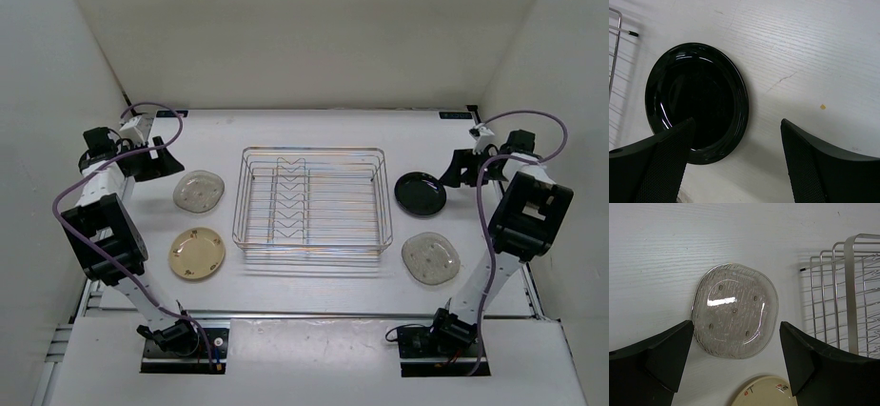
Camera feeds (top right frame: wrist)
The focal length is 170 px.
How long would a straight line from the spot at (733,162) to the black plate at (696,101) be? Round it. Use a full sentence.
As the crow flies, the spot at (733,162) to the black plate at (696,101) is 9 centimetres.

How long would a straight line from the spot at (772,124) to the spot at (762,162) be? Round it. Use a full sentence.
As the crow flies, the spot at (772,124) to the spot at (762,162) is 5 centimetres.

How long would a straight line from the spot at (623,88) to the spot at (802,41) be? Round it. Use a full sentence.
As the crow flies, the spot at (623,88) to the spot at (802,41) is 28 centimetres.

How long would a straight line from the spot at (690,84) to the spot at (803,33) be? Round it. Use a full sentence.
As the crow flies, the spot at (690,84) to the spot at (803,33) is 15 centimetres.

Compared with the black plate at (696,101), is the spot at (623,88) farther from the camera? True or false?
True.

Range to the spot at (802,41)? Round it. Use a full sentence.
In this image, the depth of the spot at (802,41) is roughly 17 centimetres.

